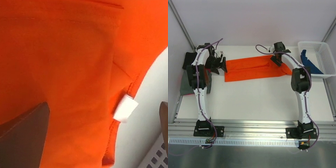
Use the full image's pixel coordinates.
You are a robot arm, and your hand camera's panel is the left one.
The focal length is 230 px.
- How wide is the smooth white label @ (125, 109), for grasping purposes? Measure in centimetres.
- ~2.6 centimetres
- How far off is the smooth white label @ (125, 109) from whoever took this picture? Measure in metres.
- ~0.222 metres
